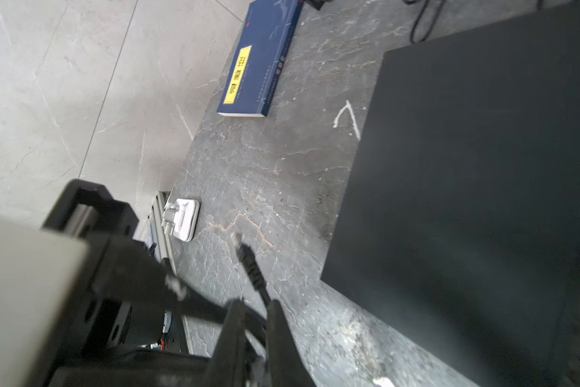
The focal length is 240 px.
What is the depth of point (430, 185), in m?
0.127
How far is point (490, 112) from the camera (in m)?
0.116
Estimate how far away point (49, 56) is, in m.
0.439
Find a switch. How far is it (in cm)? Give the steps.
Position in the image: (483, 182)
Opposite edges: (435, 355), (519, 16)
Apparent span = sqrt((519 - 435)^2 + (355 - 16)^2) = 349 px
True span: about 15.7 cm
Distance from the camera = focal length * true span / apparent span = 240 * 15.7 / 349 = 10.8 cm
